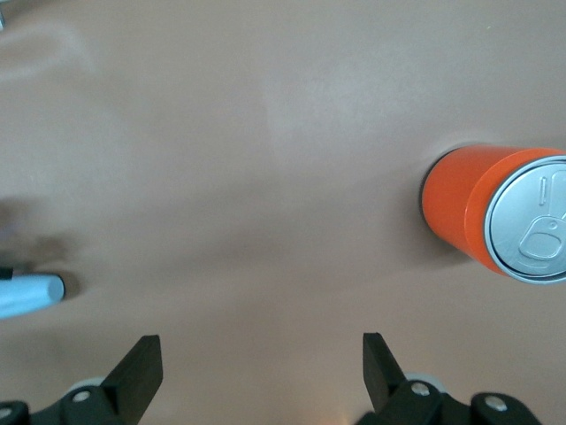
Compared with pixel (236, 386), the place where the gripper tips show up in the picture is higher.
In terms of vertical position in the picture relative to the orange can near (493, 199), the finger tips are further down.
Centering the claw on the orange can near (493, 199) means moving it 27 cm to the right and 5 cm up.
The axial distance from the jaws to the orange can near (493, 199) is 26 cm.
